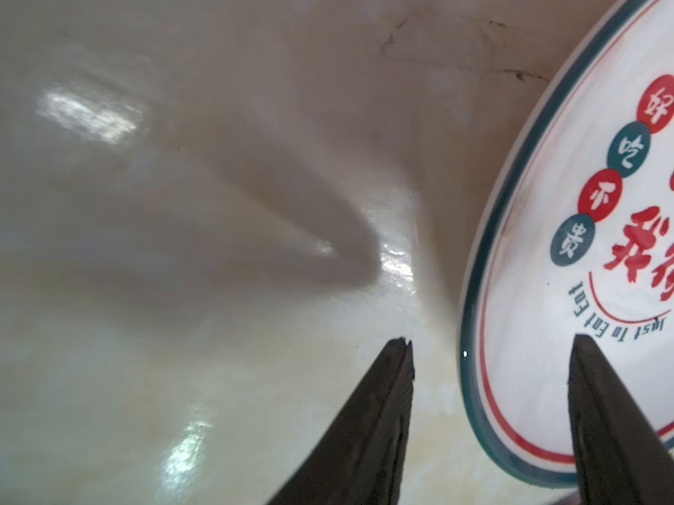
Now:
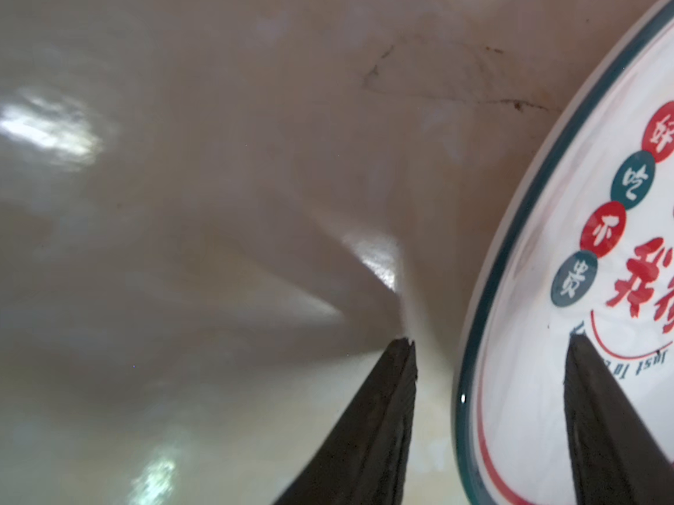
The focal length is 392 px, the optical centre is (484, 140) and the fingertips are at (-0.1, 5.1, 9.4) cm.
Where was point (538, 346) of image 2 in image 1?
[538, 299]
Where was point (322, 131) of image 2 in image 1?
[343, 93]
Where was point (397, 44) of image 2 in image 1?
[410, 16]
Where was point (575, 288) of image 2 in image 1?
[573, 249]
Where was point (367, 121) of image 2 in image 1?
[383, 85]
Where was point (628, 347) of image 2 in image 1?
[627, 311]
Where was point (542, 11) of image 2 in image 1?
out of view
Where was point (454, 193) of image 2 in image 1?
[461, 154]
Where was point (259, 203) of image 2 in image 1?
[287, 153]
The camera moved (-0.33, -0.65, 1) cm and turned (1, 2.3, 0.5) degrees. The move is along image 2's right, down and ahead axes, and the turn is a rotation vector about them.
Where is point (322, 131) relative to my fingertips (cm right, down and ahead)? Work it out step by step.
Match in image 1: (343, 93)
Lens distortion: small, but non-square pixels can throw off triangulation
Depth by eye ≈ 7.6 cm
Right of the camera = (x − centre x) × depth / focal length = (322 − 484) × 7.6 / 392 = -3.1 cm
Down from the camera = (y − centre y) × depth / focal length = (131 − 140) × 7.6 / 392 = -0.2 cm
From the fingertips = (right, down, depth) − fingertips = (-3.1, -0.2, 7.6) − (-0.1, 5.1, 9.4) = (-3.0, -5.3, -1.8) cm
Between the fingers? no
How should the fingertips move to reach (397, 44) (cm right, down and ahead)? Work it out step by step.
Match in image 1: (410, 16)
Lens distortion: small, but non-square pixels can throw off triangulation
Depth by eye ≈ 7.7 cm
Right of the camera = (x − centre x) × depth / focal length = (397 − 484) × 7.7 / 392 = -1.7 cm
Down from the camera = (y − centre y) × depth / focal length = (44 − 140) × 7.7 / 392 = -1.9 cm
From the fingertips = (right, down, depth) − fingertips = (-1.7, -1.9, 7.7) − (-0.1, 5.1, 9.4) = (-1.6, -7.0, -1.7) cm
Between the fingers? no
